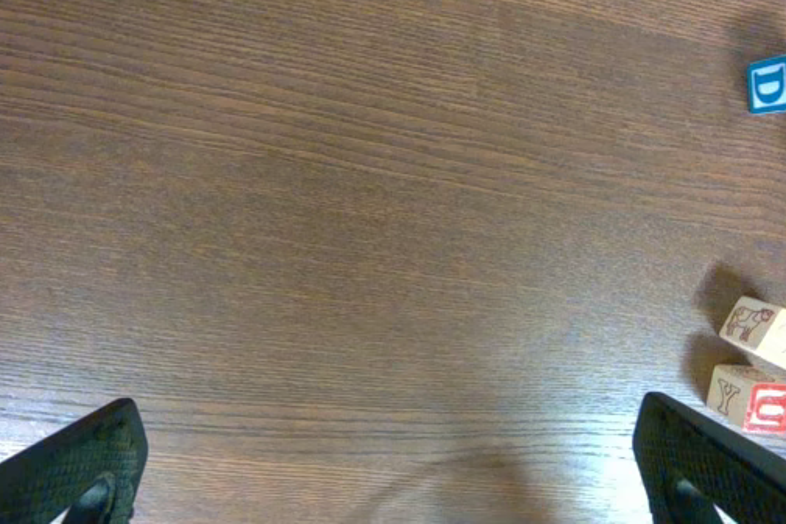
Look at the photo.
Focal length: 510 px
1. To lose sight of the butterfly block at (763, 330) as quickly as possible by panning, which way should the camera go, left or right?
left
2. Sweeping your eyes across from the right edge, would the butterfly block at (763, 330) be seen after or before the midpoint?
before
